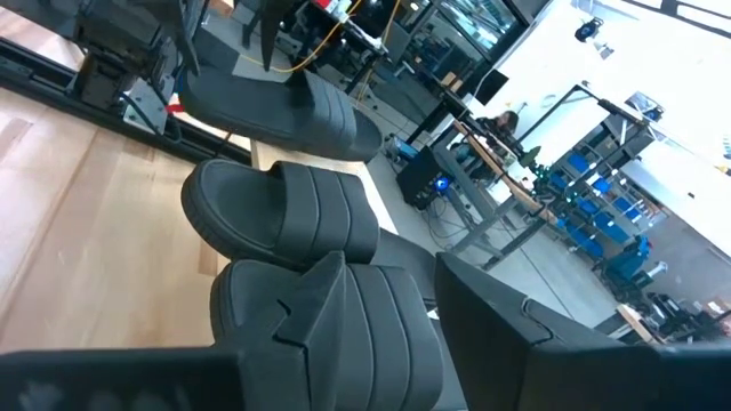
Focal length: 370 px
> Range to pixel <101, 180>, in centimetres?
Around 42.6 centimetres.
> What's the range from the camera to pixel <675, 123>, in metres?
That's 4.360 metres.
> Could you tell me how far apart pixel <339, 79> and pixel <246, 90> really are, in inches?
~175.4 inches
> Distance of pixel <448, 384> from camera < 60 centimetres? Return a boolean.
True
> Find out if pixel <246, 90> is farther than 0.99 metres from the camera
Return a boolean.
False
